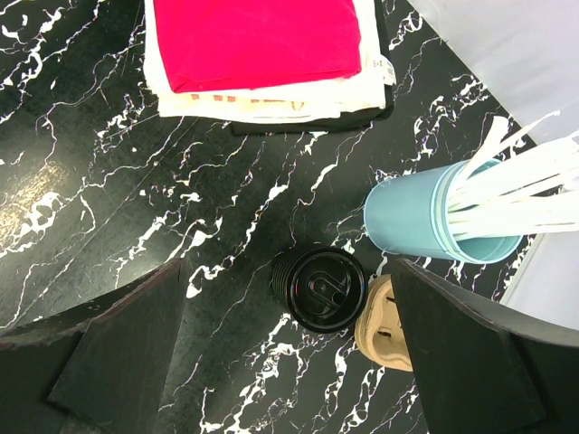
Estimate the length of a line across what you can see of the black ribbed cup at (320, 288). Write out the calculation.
Actual span ≈ 8.8 cm
Edge pixels: (320, 246), (320, 332)
Span in the image = 332 - 246 = 86 px
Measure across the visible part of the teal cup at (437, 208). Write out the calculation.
Actual span ≈ 9.9 cm
Edge pixels: (428, 170), (450, 259)
Span in the image = √((450 - 428)² + (259 - 170)²) = 92 px
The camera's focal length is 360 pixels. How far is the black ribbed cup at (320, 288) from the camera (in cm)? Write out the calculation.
Distance from the camera = focal length · actual span / span in the image = 360 · 8.8 / 86 = 36.8 cm
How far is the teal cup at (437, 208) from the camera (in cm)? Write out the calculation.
Distance from the camera = focal length · actual span / span in the image = 360 · 9.9 / 92 = 38.7 cm
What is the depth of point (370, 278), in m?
0.48
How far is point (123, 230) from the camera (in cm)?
38.9
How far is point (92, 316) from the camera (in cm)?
8.6
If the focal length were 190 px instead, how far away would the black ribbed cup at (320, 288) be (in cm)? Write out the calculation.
Distance from the camera = focal length · actual span / span in the image = 190 · 8.8 / 86 = 19.4 cm
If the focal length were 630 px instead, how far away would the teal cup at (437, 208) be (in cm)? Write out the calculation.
Distance from the camera = focal length · actual span / span in the image = 630 · 9.9 / 92 = 67.8 cm
